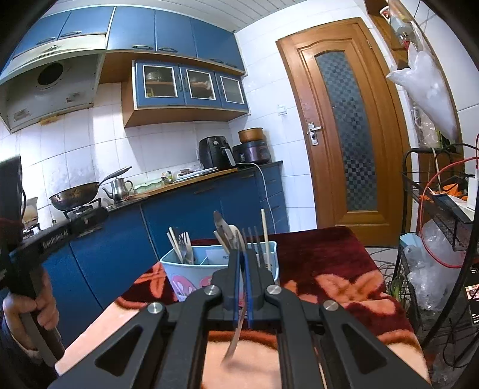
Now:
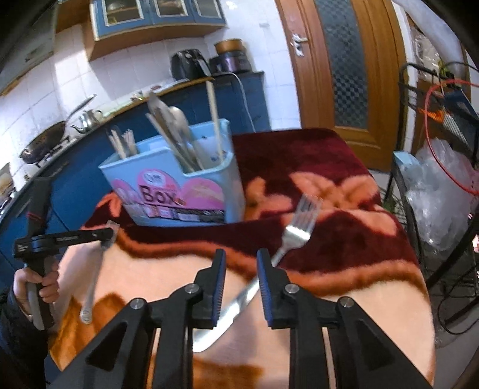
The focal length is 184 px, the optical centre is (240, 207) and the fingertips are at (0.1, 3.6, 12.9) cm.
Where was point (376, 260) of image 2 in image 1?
[379, 333]
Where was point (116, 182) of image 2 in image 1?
[177, 277]
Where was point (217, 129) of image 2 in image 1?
[267, 248]
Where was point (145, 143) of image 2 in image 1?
[203, 249]
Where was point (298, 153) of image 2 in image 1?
[321, 256]
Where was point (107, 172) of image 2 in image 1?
[168, 267]
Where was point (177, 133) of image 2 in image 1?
[235, 248]
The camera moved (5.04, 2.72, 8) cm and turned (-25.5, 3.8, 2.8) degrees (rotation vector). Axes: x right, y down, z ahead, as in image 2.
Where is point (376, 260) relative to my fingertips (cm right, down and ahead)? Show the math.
Match in image 1: (379, 333)
Lens distortion: too large to triangulate
Estimated depth ~ 13.5 cm
Right of the camera ~ 13.0 cm
Down from the camera ~ 5.0 cm
Offset = (right, down, depth) - fingertips = (13.0, 5.0, 13.5) - (0.1, 3.6, 12.9) = (12.9, 1.4, 0.6) cm
Between the fingers? no
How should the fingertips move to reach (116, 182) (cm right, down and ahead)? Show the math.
Match in image 1: (177, 277)
Lens distortion: too large to triangulate
Estimated depth ~ 21.1 cm
Right of the camera ~ -17.0 cm
Down from the camera ~ -3.5 cm
Offset = (right, down, depth) - fingertips = (-17.0, -3.5, 21.1) - (0.1, 3.6, 12.9) = (-17.1, -7.1, 8.2) cm
Between the fingers? no
